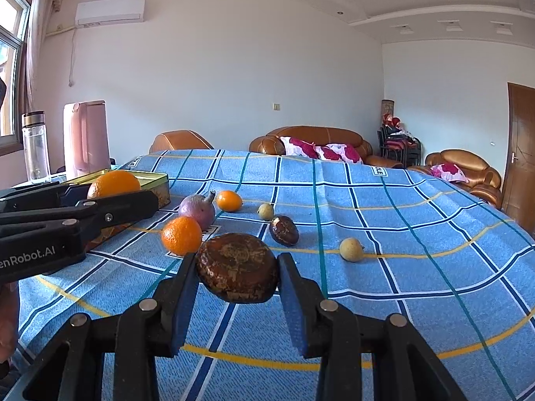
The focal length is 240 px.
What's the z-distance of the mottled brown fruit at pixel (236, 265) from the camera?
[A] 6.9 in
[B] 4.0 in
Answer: [B]
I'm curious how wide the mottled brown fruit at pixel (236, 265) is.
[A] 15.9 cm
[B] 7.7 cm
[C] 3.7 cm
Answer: [C]
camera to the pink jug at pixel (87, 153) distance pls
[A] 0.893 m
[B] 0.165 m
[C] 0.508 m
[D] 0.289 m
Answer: [C]
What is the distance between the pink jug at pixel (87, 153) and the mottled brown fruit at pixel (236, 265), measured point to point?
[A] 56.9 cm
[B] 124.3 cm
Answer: [A]
